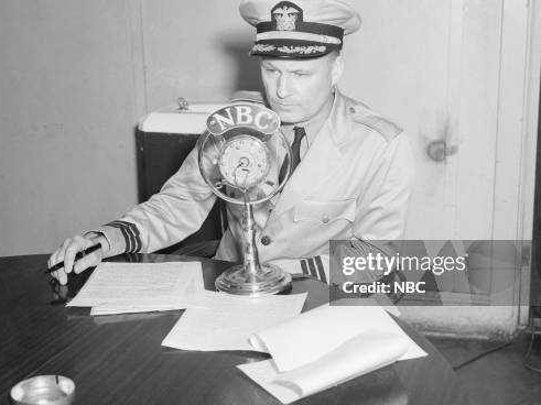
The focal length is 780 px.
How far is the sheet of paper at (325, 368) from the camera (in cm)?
121.5
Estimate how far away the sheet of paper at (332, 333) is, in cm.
131.2
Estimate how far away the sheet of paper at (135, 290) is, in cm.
165.2
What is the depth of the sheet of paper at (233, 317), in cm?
146.4
